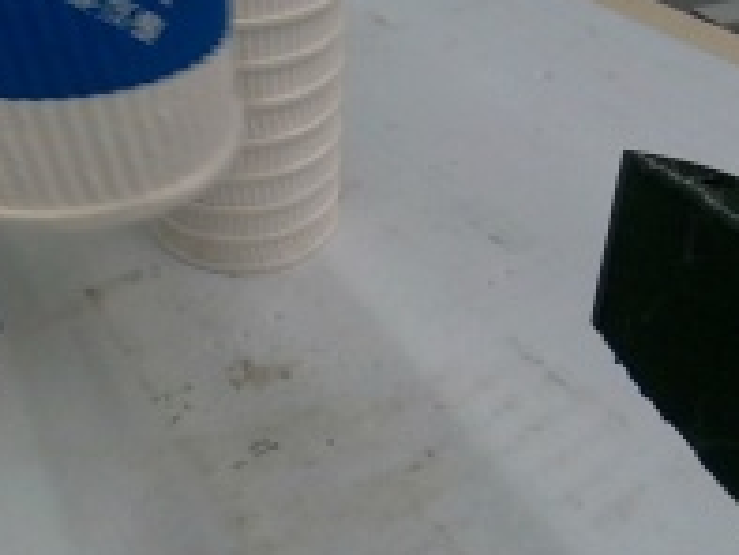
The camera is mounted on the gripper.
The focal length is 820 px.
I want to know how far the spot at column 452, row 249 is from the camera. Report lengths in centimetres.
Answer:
About 34 cm.
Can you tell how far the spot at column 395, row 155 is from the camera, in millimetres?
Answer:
It's 386 mm away.
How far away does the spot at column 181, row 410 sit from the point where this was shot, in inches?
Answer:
Its depth is about 10 in.
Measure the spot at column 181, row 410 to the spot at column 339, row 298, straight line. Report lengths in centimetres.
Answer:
That's roughly 8 cm.
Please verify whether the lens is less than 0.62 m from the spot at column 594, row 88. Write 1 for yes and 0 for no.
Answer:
1
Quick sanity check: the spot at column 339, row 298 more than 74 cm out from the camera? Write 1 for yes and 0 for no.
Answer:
0
